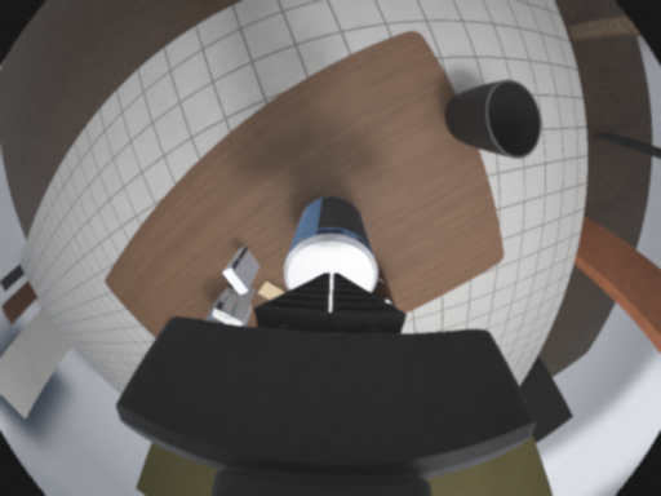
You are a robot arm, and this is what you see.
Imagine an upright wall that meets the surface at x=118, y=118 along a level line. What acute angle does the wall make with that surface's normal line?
0°
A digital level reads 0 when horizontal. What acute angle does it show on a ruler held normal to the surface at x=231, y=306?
0°
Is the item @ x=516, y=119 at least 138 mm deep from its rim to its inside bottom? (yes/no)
no
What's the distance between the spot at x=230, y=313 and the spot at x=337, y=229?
181 mm
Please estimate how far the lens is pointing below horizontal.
62°
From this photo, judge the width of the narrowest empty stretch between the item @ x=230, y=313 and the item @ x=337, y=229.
108 mm
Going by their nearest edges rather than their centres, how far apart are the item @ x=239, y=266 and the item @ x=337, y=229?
73 mm
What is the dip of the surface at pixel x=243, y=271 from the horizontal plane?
89°
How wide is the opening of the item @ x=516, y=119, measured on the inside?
66 mm
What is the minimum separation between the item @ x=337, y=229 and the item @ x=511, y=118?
137 mm
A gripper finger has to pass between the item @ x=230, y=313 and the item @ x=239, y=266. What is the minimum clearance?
30 mm
